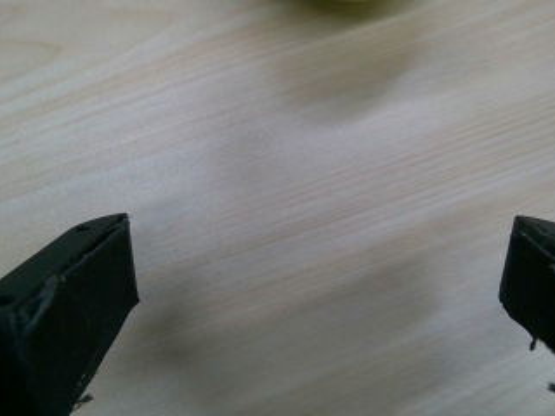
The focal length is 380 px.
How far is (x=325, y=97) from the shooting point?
0.131m

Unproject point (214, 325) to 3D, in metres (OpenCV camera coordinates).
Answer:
(-0.019, 0.035, 0.114)

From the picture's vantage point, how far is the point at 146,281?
0.117 m

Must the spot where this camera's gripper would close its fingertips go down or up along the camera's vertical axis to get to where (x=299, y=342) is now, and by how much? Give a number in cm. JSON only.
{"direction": "down", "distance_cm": 3.3}

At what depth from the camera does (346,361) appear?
0.111 meters

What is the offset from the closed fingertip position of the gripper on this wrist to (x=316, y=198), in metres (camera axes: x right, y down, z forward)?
(0.002, -0.011, 0.009)

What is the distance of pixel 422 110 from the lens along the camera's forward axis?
0.130 metres

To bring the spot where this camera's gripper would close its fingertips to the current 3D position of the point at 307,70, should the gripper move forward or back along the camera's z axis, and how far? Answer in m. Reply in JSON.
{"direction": "forward", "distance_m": 0.020}

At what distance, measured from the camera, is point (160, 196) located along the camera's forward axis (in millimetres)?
122

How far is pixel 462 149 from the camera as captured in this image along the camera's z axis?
127 millimetres

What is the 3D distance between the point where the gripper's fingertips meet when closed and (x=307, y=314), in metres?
0.025

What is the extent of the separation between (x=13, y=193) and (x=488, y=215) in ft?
0.508

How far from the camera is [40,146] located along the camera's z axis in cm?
12.6

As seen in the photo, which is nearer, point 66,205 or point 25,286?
point 25,286

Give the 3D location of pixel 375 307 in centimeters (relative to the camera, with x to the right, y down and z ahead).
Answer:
(3.0, 3.1, 11.5)

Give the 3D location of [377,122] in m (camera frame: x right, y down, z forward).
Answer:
(0.034, -0.029, 0.129)

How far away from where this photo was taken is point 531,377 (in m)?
0.111

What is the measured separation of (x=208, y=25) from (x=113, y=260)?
96 mm

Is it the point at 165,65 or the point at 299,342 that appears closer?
the point at 299,342

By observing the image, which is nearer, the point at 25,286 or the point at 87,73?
the point at 25,286

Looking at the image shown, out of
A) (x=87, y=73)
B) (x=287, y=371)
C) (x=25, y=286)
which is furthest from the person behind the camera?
(x=87, y=73)

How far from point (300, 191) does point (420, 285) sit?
48 mm

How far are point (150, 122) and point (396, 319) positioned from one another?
0.337 ft

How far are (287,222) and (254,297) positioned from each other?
25mm

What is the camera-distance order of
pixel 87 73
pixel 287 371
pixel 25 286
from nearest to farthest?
pixel 25 286
pixel 287 371
pixel 87 73

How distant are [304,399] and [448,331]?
0.048 m

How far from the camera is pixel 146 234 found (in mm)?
120
